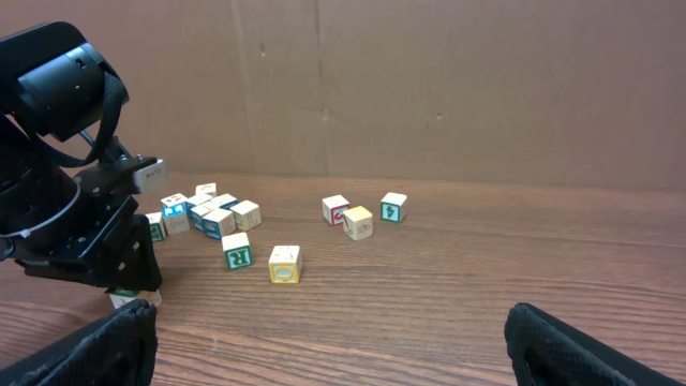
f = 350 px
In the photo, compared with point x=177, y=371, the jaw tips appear higher.
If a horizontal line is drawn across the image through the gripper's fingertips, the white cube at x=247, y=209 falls above it.
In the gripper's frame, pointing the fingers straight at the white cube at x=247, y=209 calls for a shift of 5.2 inches to the left and 6.0 inches down.
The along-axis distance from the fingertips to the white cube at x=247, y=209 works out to 14.1 inches.
